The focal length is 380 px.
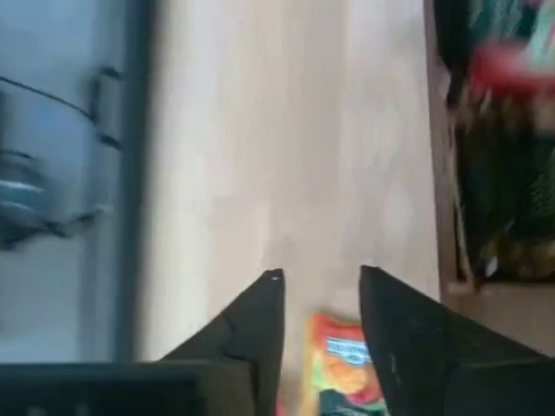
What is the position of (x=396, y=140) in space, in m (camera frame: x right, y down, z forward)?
(0.070, -0.040, 0.219)

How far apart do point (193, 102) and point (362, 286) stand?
0.754ft

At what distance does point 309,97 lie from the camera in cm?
24.4

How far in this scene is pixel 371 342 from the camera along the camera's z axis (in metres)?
0.093

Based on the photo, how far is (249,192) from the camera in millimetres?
263

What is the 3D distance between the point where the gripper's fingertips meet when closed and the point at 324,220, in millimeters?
131

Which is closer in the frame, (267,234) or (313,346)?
(313,346)

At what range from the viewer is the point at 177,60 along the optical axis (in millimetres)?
294

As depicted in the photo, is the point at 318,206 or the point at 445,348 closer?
the point at 445,348

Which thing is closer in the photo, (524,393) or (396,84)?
(524,393)

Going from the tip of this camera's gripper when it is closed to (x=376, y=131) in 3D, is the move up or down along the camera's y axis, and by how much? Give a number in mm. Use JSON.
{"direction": "up", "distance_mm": 66}

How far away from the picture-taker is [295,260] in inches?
9.72

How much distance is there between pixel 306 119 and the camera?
244 millimetres

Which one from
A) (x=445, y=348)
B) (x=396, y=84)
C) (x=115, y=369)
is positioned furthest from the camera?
(x=396, y=84)

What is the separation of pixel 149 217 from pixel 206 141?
0.264 ft

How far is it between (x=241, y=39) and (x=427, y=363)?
257 mm

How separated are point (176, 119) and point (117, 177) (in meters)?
0.065

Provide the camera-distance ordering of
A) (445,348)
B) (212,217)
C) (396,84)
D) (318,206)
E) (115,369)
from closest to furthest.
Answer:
1. (115,369)
2. (445,348)
3. (396,84)
4. (318,206)
5. (212,217)

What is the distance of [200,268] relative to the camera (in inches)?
11.09

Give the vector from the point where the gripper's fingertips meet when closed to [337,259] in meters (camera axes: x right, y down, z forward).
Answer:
(0.025, 0.012, 0.125)

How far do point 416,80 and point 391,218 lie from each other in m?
0.081

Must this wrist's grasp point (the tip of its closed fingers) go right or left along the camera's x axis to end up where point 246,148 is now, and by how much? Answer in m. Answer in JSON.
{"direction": "left", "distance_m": 0.033}

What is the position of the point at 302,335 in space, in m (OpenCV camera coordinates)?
(0.016, 0.084, 0.244)

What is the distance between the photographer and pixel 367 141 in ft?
0.744

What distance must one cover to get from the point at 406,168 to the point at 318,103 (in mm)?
70

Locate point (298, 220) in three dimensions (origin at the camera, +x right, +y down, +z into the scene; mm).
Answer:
(14, 8, 246)

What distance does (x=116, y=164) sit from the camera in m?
0.298
